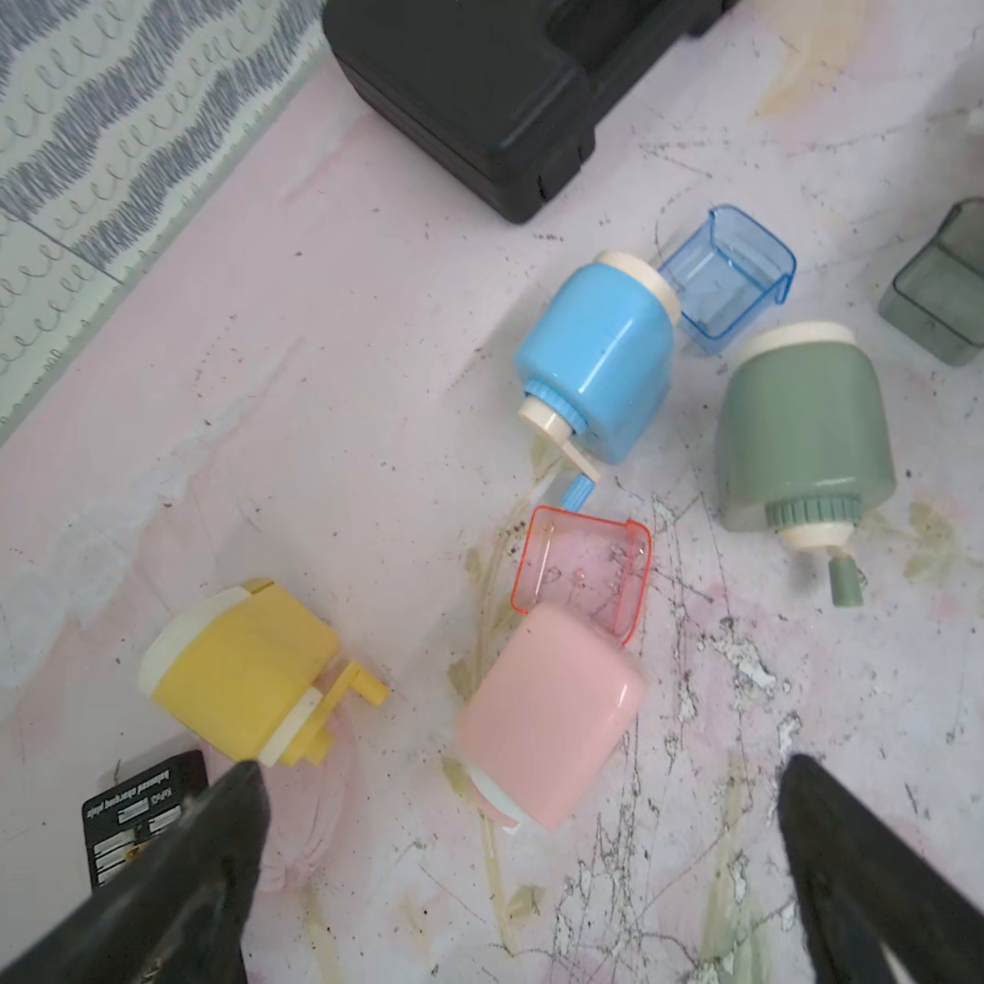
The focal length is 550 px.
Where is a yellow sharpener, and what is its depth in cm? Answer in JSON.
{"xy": [236, 661], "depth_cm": 24.0}
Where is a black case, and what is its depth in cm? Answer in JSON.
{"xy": [498, 79], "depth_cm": 30.1}
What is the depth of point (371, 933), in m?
0.277
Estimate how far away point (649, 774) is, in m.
0.264
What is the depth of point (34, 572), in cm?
38.4
